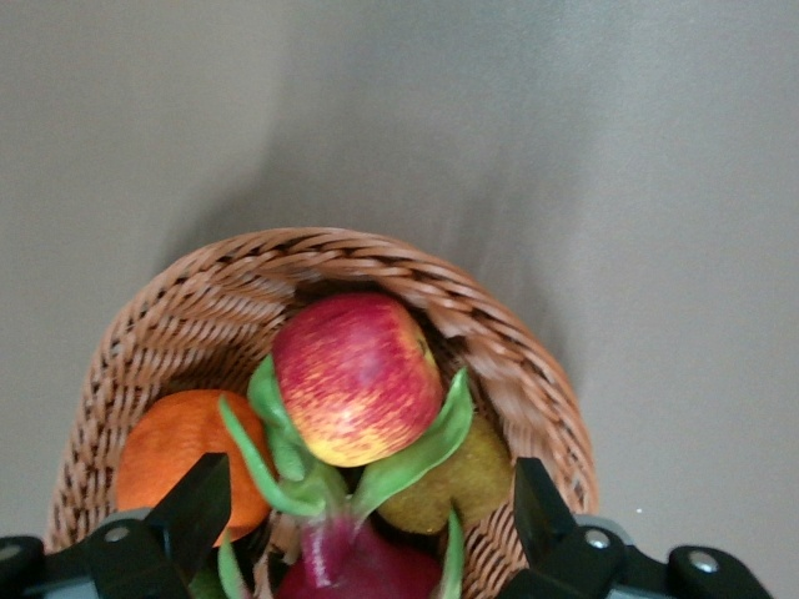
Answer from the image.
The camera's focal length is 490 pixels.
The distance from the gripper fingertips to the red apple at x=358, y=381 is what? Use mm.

39 mm.

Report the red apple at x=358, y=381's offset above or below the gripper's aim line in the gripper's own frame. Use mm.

Up 32 mm.

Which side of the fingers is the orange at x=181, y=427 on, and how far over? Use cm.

Left 9.0 cm.

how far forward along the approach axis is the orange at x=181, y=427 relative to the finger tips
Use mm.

53 mm.

